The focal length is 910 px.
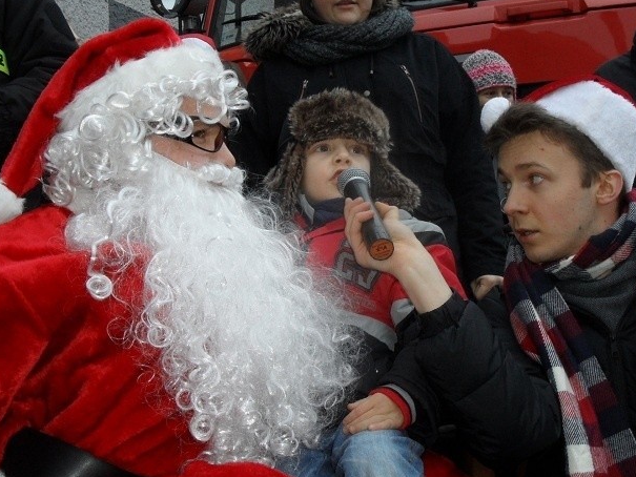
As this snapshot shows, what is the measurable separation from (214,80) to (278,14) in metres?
1.15

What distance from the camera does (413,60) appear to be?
3.10m

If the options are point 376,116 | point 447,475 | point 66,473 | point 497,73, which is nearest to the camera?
point 66,473

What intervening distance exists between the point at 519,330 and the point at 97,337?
3.46ft

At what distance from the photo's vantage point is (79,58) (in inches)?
87.8

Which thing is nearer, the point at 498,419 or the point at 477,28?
the point at 498,419

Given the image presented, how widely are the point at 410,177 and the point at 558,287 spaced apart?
80cm

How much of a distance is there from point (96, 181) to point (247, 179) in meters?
1.12

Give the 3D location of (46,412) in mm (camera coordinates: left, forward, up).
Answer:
(553, 1869, -355)

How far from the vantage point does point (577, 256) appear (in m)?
2.27

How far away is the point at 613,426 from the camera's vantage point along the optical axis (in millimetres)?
2151

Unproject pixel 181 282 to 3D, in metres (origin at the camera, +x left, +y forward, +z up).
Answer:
(0.30, 2.00, -0.10)

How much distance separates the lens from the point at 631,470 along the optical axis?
213 centimetres

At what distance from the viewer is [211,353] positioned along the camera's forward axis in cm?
199

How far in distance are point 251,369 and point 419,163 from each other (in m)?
1.24

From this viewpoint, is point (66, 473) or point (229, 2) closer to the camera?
point (66, 473)

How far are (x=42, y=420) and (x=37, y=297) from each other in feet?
0.88

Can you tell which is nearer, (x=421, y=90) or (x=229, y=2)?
(x=421, y=90)

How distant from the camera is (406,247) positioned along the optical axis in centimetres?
215

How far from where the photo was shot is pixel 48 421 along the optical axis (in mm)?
1855

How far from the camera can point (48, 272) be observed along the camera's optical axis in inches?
71.6

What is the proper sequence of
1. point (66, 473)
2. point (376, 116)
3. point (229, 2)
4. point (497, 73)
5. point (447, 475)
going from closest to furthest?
point (66, 473) → point (447, 475) → point (376, 116) → point (497, 73) → point (229, 2)

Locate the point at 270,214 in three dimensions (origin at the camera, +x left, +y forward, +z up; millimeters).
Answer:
(137, 2636, 68)
